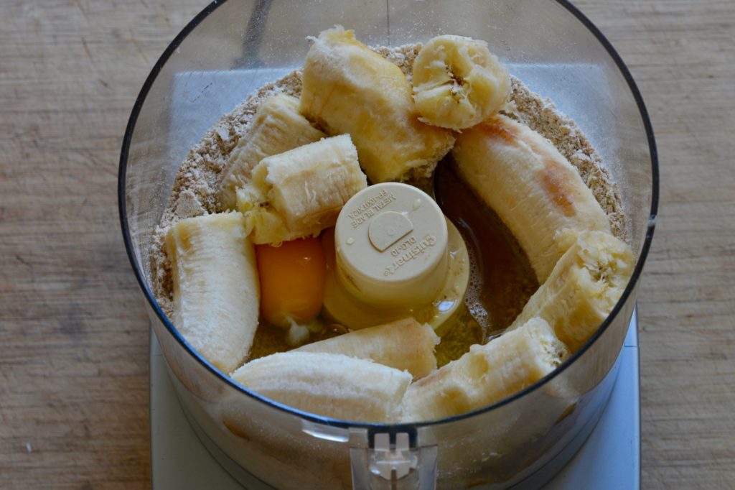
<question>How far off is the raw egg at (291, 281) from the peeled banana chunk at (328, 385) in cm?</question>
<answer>Between the peeled banana chunk at (328, 385) and the raw egg at (291, 281), the distance is 7.0 centimeters.</answer>
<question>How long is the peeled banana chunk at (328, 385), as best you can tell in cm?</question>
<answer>The longest measurement of the peeled banana chunk at (328, 385) is around 6.7 centimeters.</answer>
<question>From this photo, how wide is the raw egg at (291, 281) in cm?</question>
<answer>From the image, the width of the raw egg at (291, 281) is estimated at 2.8 centimeters.</answer>
